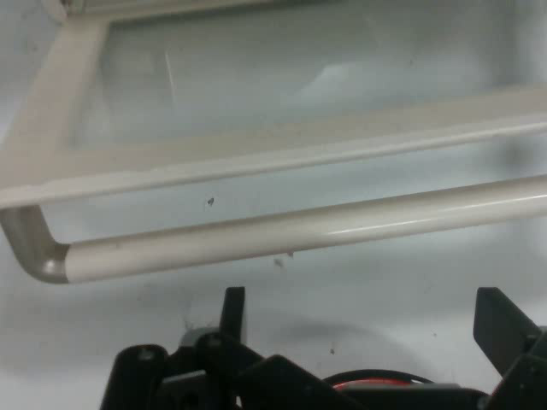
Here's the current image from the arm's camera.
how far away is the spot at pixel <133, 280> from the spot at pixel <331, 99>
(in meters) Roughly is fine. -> ~0.20m.
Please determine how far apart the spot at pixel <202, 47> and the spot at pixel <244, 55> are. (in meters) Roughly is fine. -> ~0.03m.
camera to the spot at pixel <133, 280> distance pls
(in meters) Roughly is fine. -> ~0.38m.
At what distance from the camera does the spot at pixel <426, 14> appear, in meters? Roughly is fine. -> ~0.41m.
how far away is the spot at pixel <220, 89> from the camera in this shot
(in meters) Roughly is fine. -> ~0.39m.
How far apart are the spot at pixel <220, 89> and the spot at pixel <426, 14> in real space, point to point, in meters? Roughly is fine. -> ~0.17m.
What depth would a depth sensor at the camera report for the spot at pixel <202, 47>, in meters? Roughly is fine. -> ~0.41m.
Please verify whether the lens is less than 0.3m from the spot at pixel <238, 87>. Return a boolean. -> False
